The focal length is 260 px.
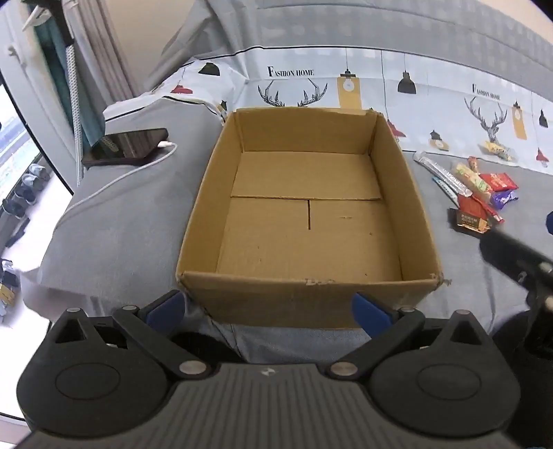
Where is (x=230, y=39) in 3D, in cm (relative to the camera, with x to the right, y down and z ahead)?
(-10.9, -51.0, 53.7)

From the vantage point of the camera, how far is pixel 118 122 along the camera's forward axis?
16.47 inches

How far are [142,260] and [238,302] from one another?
0.404 ft

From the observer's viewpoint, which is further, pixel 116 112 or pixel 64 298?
pixel 116 112

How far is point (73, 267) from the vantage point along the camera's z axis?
0.233 m

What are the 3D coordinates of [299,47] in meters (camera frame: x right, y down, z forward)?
(0.074, -0.485, 0.551)

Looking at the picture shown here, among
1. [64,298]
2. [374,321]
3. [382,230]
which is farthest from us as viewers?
[382,230]

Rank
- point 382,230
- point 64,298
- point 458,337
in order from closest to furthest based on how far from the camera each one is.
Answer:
point 458,337 → point 64,298 → point 382,230

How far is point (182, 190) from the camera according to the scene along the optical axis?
354 millimetres

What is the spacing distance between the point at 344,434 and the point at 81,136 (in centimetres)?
85.3

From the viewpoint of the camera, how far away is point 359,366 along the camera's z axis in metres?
0.060

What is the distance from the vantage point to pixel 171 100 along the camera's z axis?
43.6 cm

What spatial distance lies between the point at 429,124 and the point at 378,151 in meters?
0.300

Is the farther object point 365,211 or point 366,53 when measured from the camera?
point 366,53

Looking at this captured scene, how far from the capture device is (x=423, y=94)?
1.811ft

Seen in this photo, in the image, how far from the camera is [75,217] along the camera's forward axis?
0.270 m

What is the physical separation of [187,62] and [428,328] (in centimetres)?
80.4

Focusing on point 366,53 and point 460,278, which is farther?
point 366,53

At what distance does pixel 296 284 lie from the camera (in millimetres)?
240

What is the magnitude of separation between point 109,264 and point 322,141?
0.434 metres

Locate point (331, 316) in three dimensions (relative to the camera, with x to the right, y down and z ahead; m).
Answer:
(0.074, 0.103, 0.297)

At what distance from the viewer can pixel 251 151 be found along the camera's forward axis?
0.526 meters

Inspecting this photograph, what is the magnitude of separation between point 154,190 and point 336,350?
327mm
